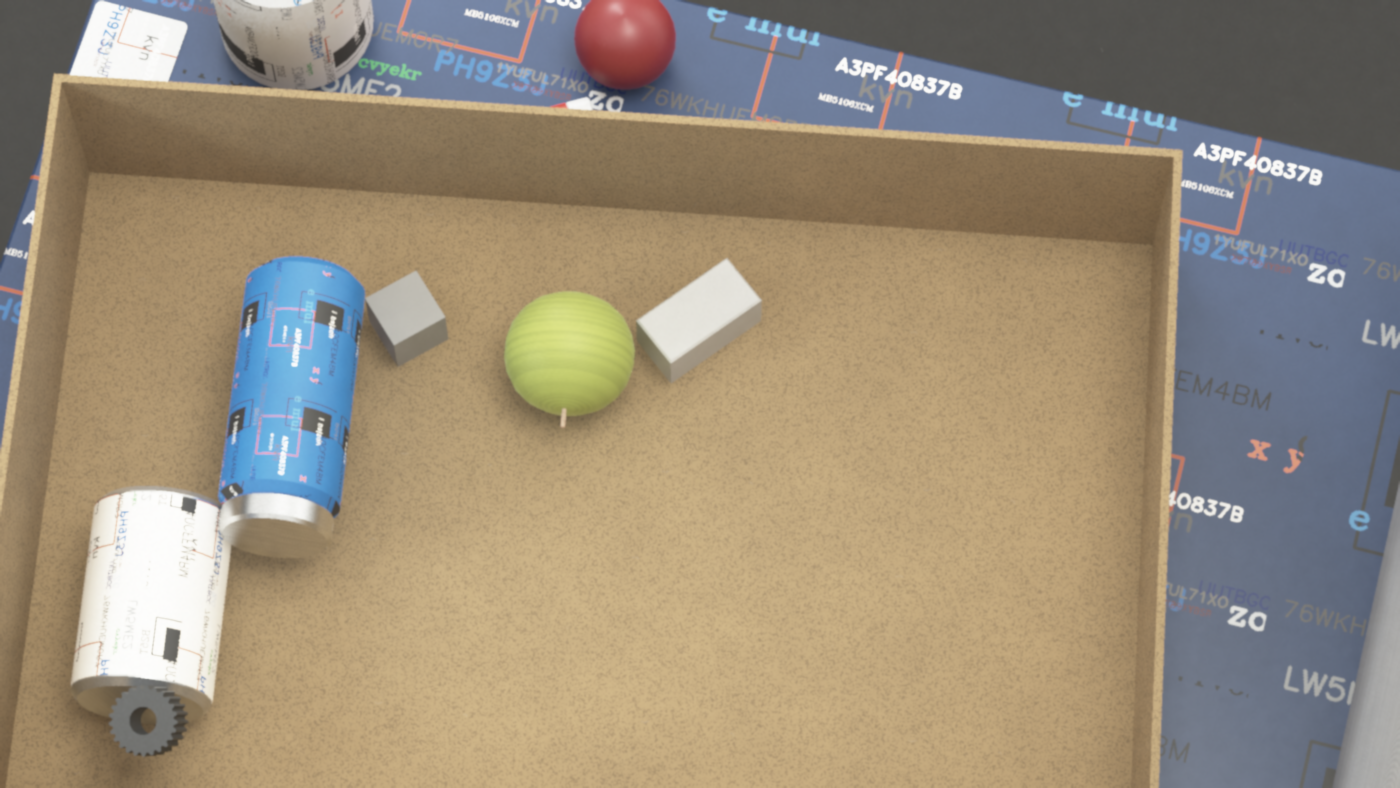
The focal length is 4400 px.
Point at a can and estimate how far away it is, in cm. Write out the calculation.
Position in the image: (151, 599)
Endpoints: (142, 685), (166, 487)
Size in pixels = √((166 - 142)² + (685 - 487)²) = 199 px
Real size ≈ 10.7 cm
Depth = focal length × real size / size in pixels = 4400 × 10.7 / 199 = 236.6 cm
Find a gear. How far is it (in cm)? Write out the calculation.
Position in the image: (133, 727)
Endpoints: (112, 720), (187, 720)
Size in pixels = 187 - 112 = 75 px
Real size ≈ 3.8 cm
Depth = focal length × real size / size in pixels = 4400 × 3.8 / 75 = 222.9 cm
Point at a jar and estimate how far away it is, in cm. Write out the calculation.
Position in the image: (290, 407)
Endpoints: (272, 556), (309, 257)
Size in pixels = √((309 - 272)² + (556 - 257)²) = 301 px
Real size ≈ 16.0 cm
Depth = focal length × real size / size in pixels = 4400 × 16.0 / 301 = 233.9 cm
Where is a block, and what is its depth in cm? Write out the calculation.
Position in the image: (698, 320)
Endpoints: (648, 355), (749, 285)
Size in pixels = √((749 - 648)² + (355 - 285)²) = 123 px
Real size ≈ 6.7 cm
Depth = focal length × real size / size in pixels = 4400 × 6.7 / 123 = 239.7 cm
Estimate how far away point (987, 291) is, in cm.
242.2
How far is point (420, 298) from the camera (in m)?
2.39
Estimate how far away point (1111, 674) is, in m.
2.34
